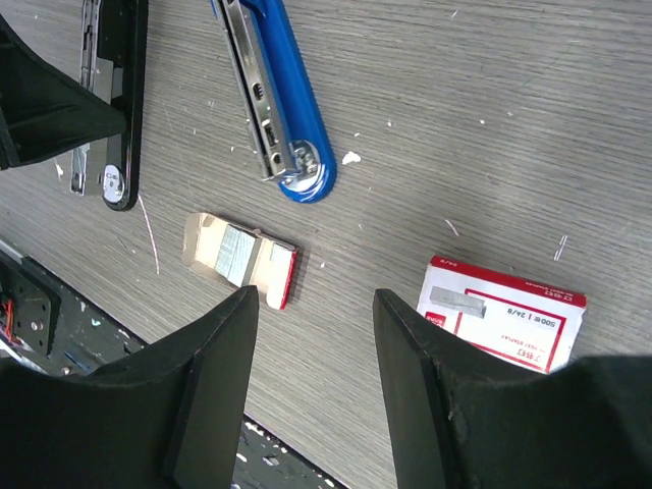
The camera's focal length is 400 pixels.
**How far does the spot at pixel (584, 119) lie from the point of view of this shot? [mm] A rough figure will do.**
165 millimeters

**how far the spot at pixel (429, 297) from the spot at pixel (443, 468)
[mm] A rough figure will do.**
130 millimeters

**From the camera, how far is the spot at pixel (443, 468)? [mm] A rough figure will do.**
70 millimeters

